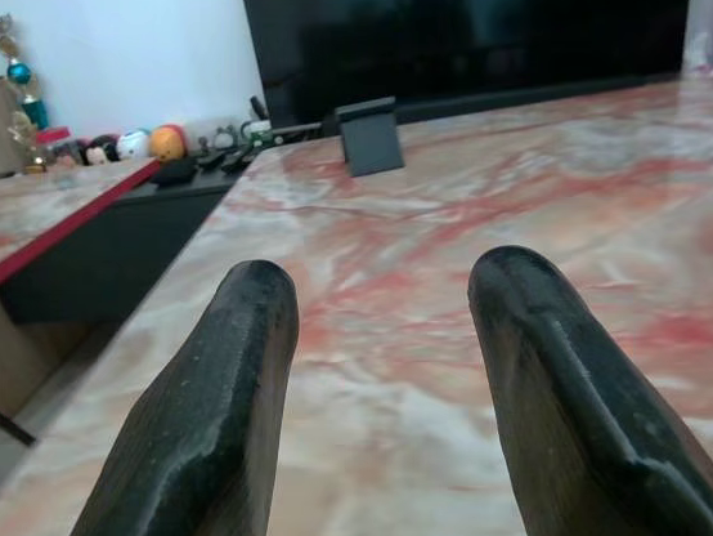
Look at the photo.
- What distance separates the spot at [173, 273] from the camera?
- About 0.449 meters.
- How much distance separates the camera from the spot at [707, 250]?
- Depth: 0.334 meters.
- What's the z-distance of the spot at [398, 495] from the camera?
- Approximately 0.212 meters.
- What's the z-distance of the spot at [682, 382] from the camera?
- Roughly 0.239 meters.
- Which is farther away in this picture, the spot at [528, 322] or the spot at [418, 464]?
- The spot at [418, 464] is further.
- what is distance of the spot at [421, 445] to the camera
- I'd estimate 0.233 meters.
- Measure how far the spot at [421, 445] and the spot at [528, 322] are from each other.
- Straight line: 0.175 meters.
